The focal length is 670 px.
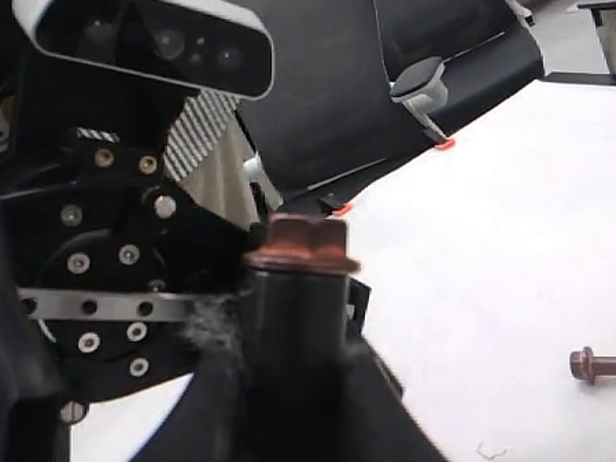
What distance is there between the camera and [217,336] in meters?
0.20

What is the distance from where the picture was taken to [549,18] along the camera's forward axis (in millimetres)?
3457

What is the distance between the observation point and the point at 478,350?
1.426ft

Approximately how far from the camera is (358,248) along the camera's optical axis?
63.5 cm

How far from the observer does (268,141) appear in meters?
1.72

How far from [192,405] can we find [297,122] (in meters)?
1.60

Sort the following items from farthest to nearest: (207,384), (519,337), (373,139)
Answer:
(373,139) → (519,337) → (207,384)

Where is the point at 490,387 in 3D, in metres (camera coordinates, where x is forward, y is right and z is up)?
(0.401, 0.107, -0.092)

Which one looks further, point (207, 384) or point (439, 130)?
point (439, 130)

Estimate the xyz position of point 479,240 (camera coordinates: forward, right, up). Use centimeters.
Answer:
(54.9, 13.8, -0.8)

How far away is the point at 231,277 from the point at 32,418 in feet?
0.31

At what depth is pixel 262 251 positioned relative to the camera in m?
0.12

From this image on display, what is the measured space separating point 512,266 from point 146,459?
17.60 inches

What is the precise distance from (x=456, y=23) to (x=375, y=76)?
2.163 feet

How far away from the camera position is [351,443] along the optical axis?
91 millimetres

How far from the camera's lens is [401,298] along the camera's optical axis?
0.53m

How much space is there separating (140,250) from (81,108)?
0.139ft

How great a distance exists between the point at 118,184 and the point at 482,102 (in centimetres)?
176.5

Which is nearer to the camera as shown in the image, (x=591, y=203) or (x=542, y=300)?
(x=542, y=300)

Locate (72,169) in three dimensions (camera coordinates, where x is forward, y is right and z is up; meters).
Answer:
(0.177, -0.063, 0.016)

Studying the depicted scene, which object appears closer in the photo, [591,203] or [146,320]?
[146,320]

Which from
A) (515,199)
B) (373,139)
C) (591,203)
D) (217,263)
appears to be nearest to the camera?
(217,263)

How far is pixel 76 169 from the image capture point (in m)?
0.18
